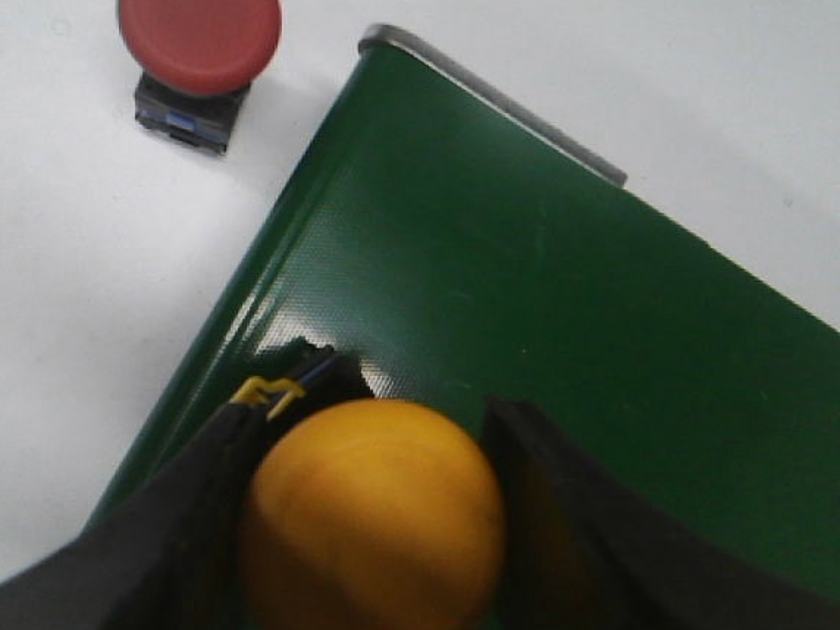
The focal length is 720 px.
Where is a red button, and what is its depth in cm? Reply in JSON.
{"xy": [198, 25], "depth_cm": 17.3}
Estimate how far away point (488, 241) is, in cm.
19.2
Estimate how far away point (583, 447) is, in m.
0.196
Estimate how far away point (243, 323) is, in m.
0.179
